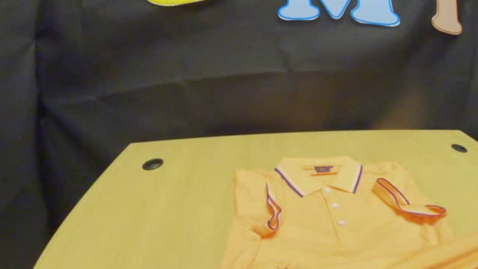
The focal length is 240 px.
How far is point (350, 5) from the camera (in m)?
0.527
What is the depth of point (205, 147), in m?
0.620
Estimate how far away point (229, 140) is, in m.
0.654
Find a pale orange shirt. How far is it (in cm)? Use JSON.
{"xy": [340, 221], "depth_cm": 35.8}
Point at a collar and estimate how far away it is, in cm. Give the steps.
Pixel: (296, 169)
Edges: (283, 177), (361, 174)
Apparent span = √((361 - 283)² + (177 - 174)²) = 78 px
Real span ≈ 15.7 cm
Distance from the camera = focal length × real span / apparent span = 240 × 15.7 / 78 = 48.3 cm
